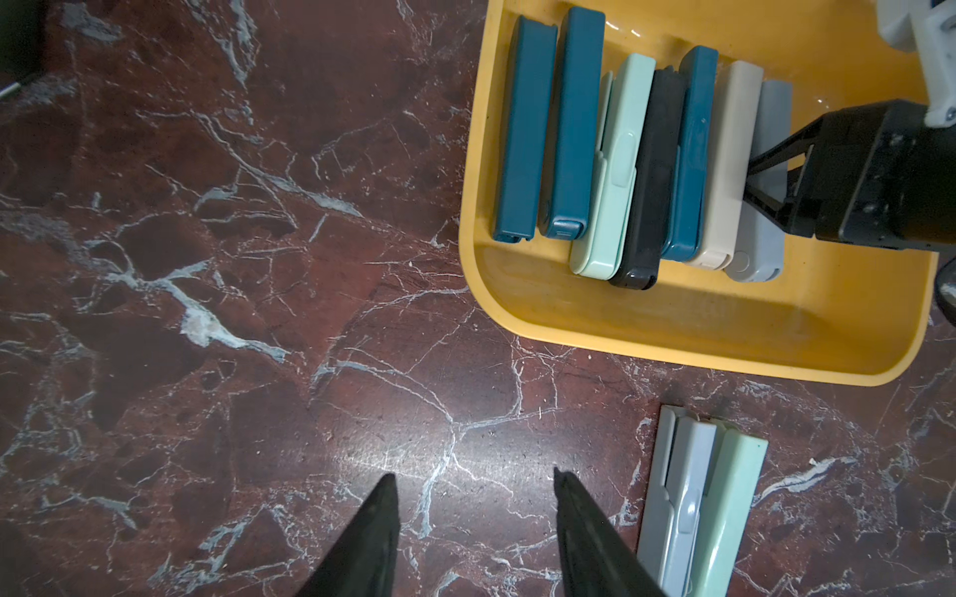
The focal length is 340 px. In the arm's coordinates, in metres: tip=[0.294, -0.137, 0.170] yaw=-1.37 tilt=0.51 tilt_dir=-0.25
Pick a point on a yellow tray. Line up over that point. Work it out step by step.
Yellow tray: at (834, 322)
Going straight down, the gripper lands at: (427, 367)
Error right in the picture ≈ 0.346 m
Error up in the picture ≈ 0.026 m
Picture right, in the arm's axes = (cos(yaw), sin(yaw)) = (cos(-1.37), sin(-1.37)) = (0.199, -0.980)
Picture up, in the arm's axes = (-sin(yaw), cos(yaw)) = (0.980, 0.199)
Move = error right · picture right + error up · picture up = 0.346 · (0.199, -0.980) + 0.026 · (0.980, 0.199) = (0.094, -0.334) m
New position = tip + move = (0.294, -0.137) + (0.094, -0.334) = (0.388, -0.471) m
Distance to move = √(0.094² + (-0.334)²) = 0.347 m
Lined up before moving (within 0.02 m)? 0.347 ≥ 0.02, so no
